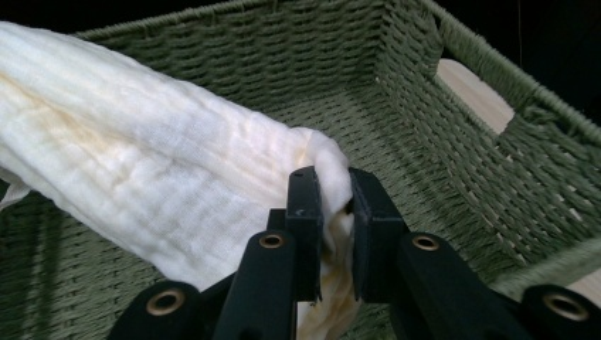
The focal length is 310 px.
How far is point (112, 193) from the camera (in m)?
0.094
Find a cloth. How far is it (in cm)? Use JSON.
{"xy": [163, 163], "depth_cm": 9.6}
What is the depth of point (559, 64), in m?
1.002
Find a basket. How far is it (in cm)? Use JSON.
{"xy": [326, 64], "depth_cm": 32.3}
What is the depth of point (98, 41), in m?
0.234
